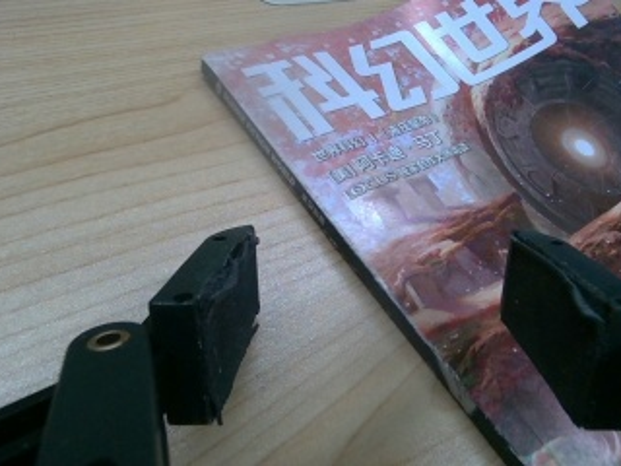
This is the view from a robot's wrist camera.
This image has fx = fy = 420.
(1) How far from the camera would you say point 387,303 is?
Solution: 0.117 m.
(2) Point 375,156 — depth?
Solution: 0.137 m.
(3) I want the one farther from the camera, point 218,251 or point 398,166.
Solution: Point 398,166.
